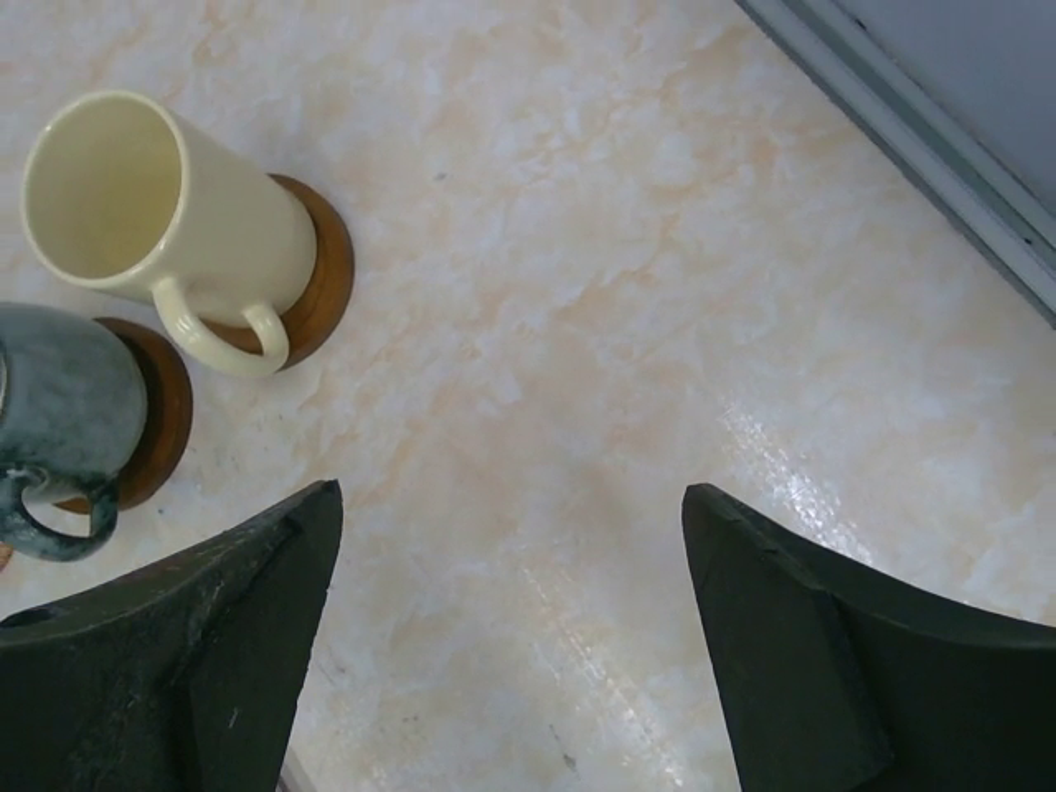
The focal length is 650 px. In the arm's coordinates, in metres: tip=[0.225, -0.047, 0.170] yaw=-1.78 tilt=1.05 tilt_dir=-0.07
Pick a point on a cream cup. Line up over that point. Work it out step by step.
Cream cup: at (157, 207)
Going straight down, the gripper lands at: (594, 500)
Gap right in the picture ≈ -0.190 m
Gap up in the picture ≈ 0.131 m
Picture right, in the arm's axes = (cos(yaw), sin(yaw)) = (cos(-1.78), sin(-1.78)) = (-0.208, -0.978)
Picture up, in the arm's axes = (-sin(yaw), cos(yaw)) = (0.978, -0.208)
Move = gap right × picture right + gap up × picture up = -0.190 × (-0.208, -0.978) + 0.131 × (0.978, -0.208) = (0.168, 0.159) m
Target = tip + move = (0.225, -0.047) + (0.168, 0.159) = (0.393, 0.112) m
Distance to move = √(0.168² + 0.159²) = 0.231 m
Already lined up (within 0.02 m)? 0.231 ≥ 0.02, so no
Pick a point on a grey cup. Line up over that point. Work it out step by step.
Grey cup: at (58, 405)
Going straight down, the gripper lands at: (594, 500)
Gap right in the picture ≈ -0.227 m
Gap up in the picture ≈ 0.040 m
Picture right, in the arm's axes = (cos(yaw), sin(yaw)) = (cos(-1.78), sin(-1.78)) = (-0.208, -0.978)
Picture up, in the arm's axes = (-sin(yaw), cos(yaw)) = (0.978, -0.208)
Move = gap right × picture right + gap up × picture up = -0.227 × (-0.208, -0.978) + 0.040 × (0.978, -0.208) = (0.086, 0.214) m
Target = tip + move = (0.225, -0.047) + (0.086, 0.214) = (0.311, 0.167) m
Distance to move = √(0.086² + 0.214²) = 0.231 m
Already lined up (within 0.02 m)? 0.231 ≥ 0.02, so no
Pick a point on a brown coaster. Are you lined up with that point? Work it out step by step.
Brown coaster: at (325, 264)
Going straight down, the gripper lands at: (594, 500)
Gap right in the picture ≈ -0.137 m
Gap up in the picture ≈ 0.120 m
Picture right, in the arm's axes = (cos(yaw), sin(yaw)) = (cos(-1.78), sin(-1.78)) = (-0.208, -0.978)
Picture up, in the arm's axes = (-sin(yaw), cos(yaw)) = (0.978, -0.208)
Move = gap right × picture right + gap up × picture up = -0.137 × (-0.208, -0.978) + 0.120 × (0.978, -0.208) = (0.146, 0.109) m
Target = tip + move = (0.225, -0.047) + (0.146, 0.109) = (0.371, 0.062) m
Distance to move = √(0.146² + 0.109²) = 0.182 m
Lined up (within 0.02 m)? 0.182 ≥ 0.02, so no
